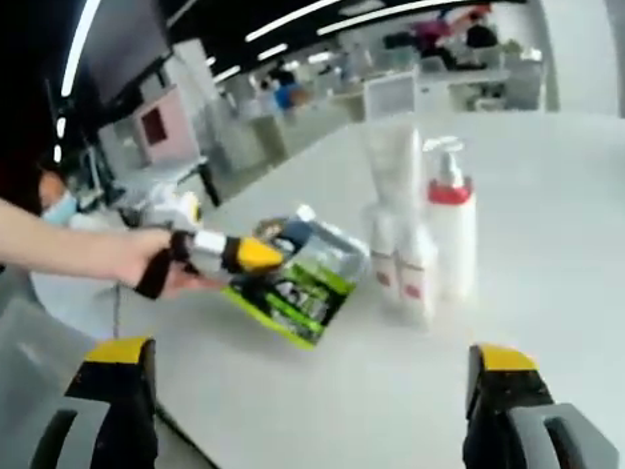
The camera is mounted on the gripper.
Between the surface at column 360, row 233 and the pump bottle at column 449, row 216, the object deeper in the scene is the surface at column 360, row 233.
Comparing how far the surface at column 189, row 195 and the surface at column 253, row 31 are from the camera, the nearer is the surface at column 189, row 195.
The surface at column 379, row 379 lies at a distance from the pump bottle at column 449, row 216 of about 154 mm.
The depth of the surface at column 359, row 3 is 3084 mm.
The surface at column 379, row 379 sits 226 mm from the camera.
